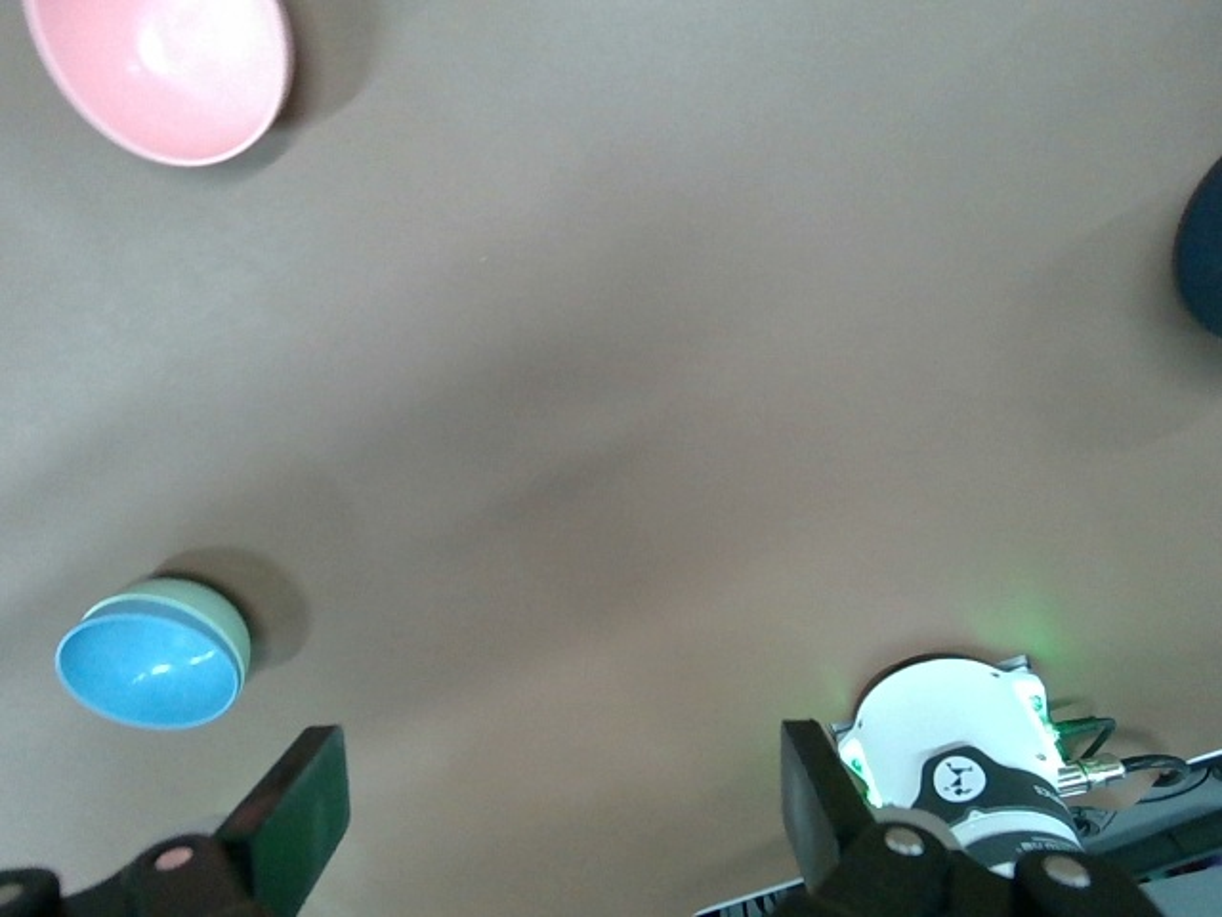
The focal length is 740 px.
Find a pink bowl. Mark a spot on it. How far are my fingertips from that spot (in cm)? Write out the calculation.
Where the fingertips would meet: at (567, 730), depth ≈ 16.4 cm
Pink bowl: at (163, 67), depth ≈ 43.3 cm
Forward = object depth − fingertip depth = 43.3 − 16.4 = 26.9 cm
Right of the fingertips ≈ -25.7 cm
Down from the fingertips ≈ -29.3 cm
Straight-line distance = √(forward² + right² + down²) = √(26.9² + (-25.7)² + (-29.3)²) = 47.4 cm
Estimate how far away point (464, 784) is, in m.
0.747
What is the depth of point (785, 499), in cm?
57.5
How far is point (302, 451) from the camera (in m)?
0.572
